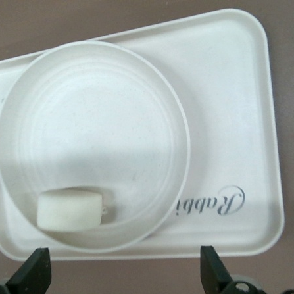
What offset, measured in the gripper's frame, separates the fingertips from the tray at x=240, y=99 (m)? Right 0.101 m, then up 0.106 m, then forward 0.079 m.
Need the left-right offset of the plate at x=92, y=132 wrt the fingertips. (Unit: m) Left 0.040 m.
If the gripper moves 0.2 m in the direction it points, is it still short of the plate at x=92, y=132, or not? Write 1 for yes and 0 for no. 0
How far are the tips of the gripper jaws from the bun at x=69, y=210 (m)? Approximately 0.105 m.
